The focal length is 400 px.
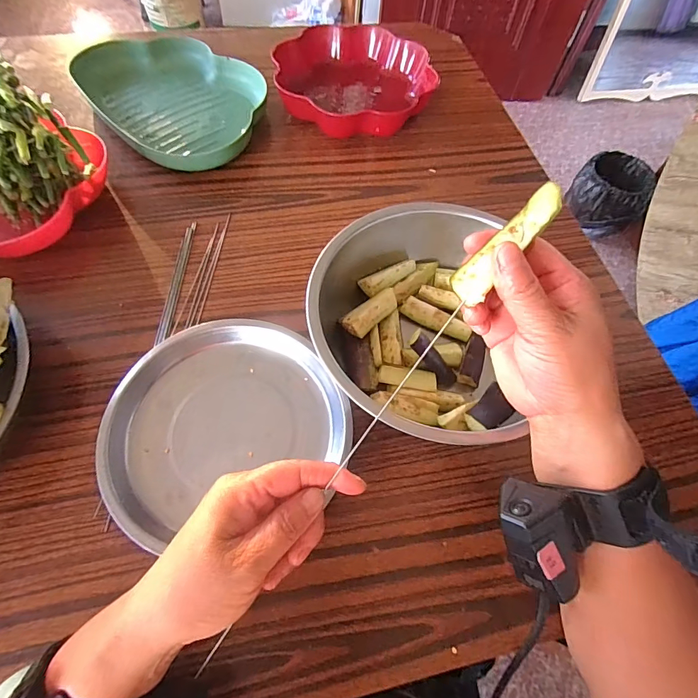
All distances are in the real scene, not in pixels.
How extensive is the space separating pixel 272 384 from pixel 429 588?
7.80 inches

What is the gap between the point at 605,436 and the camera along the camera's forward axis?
21.1 centimetres

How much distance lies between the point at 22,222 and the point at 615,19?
228.0cm

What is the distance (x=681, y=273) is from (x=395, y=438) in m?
1.23

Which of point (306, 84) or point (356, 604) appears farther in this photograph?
point (306, 84)

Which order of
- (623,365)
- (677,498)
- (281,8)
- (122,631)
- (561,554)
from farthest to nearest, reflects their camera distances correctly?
(281,8)
(623,365)
(677,498)
(561,554)
(122,631)

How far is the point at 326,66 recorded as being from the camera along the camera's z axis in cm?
56.5

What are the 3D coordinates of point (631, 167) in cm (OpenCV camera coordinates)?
(94.1, -60.3, 134.1)

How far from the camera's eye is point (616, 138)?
1.79m

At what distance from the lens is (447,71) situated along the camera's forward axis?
0.61 meters

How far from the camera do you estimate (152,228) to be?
42.6 centimetres

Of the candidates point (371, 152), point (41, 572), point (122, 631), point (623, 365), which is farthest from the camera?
point (371, 152)

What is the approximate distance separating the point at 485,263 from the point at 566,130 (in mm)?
2022

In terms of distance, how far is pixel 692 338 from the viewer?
887 mm

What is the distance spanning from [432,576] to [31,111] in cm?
53.2

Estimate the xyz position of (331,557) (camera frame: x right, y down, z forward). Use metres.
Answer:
(-0.013, 0.152, 0.294)

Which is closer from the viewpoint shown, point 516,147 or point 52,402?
point 52,402

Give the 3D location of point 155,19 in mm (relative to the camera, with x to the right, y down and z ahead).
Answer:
(-879, -1493, 1826)

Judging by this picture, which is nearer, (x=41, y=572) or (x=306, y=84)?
(x=41, y=572)

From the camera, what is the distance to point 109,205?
43.9 centimetres

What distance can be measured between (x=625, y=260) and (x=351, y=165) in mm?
1334

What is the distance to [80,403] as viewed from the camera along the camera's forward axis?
0.34m

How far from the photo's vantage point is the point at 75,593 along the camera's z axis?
0.28 m
